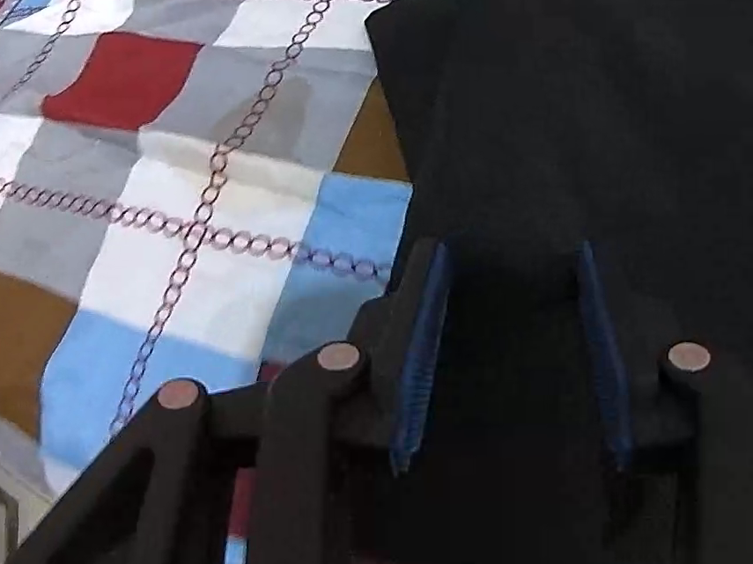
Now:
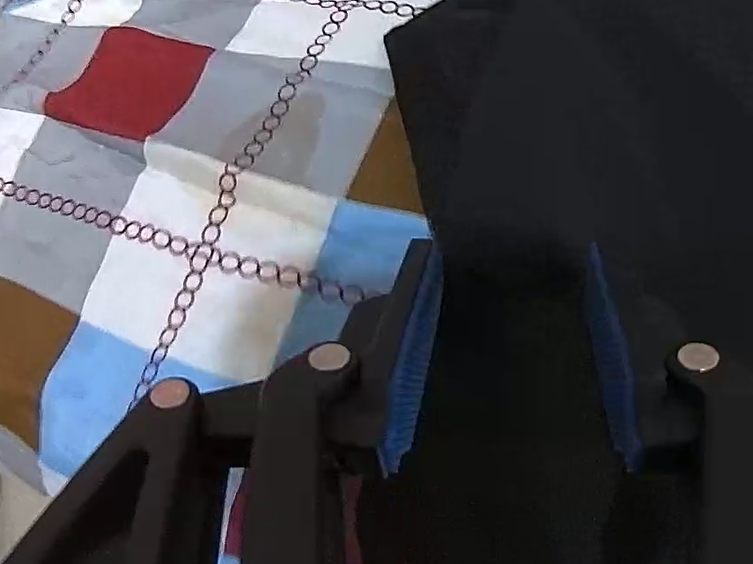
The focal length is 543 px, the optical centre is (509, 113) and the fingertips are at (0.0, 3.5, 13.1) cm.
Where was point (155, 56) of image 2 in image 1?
[147, 55]
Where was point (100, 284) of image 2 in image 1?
[98, 271]
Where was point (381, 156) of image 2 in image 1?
[366, 130]
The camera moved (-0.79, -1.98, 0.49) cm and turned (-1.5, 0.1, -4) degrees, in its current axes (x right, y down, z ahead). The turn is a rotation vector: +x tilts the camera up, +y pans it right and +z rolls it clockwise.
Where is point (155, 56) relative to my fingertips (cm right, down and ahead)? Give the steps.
Match in image 1: (147, 55)
Lens distortion: too large to triangulate
Depth ≈ 22.0 cm
Right of the camera ≈ -17.0 cm
Down from the camera ≈ -2.7 cm
From the fingertips = (right, down, depth) - fingertips = (-17.0, -2.7, 22.0) - (0.0, 3.5, 13.1) = (-17.0, -6.2, 8.9) cm
If I closed now, would that point be between the fingertips? no
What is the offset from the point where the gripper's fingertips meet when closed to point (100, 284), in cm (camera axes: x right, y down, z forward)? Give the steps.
Match in image 1: (98, 271)
Lens distortion: too large to triangulate
Depth ≈ 15.7 cm
Right of the camera ≈ -15.7 cm
Down from the camera ≈ 6.6 cm
From the fingertips = (right, down, depth) - fingertips = (-15.7, 6.6, 15.7) - (0.0, 3.5, 13.1) = (-15.7, 3.1, 2.6) cm
If I closed now, would that point be between the fingertips? no
